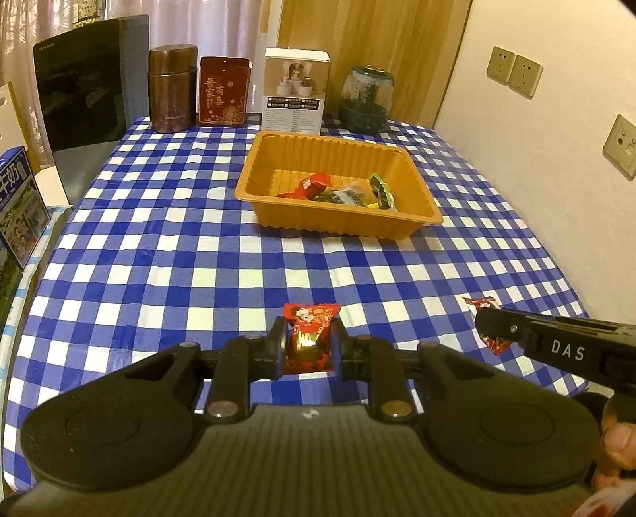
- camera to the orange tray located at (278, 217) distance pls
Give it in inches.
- roughly 15.2in
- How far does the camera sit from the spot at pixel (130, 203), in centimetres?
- roughly 39.5cm
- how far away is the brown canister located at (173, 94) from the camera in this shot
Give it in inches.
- roughly 20.3in
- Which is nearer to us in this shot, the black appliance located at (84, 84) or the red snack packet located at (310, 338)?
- the red snack packet
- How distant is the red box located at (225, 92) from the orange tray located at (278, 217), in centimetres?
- roughly 37.6cm
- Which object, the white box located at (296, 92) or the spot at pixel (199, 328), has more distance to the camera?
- the white box located at (296, 92)
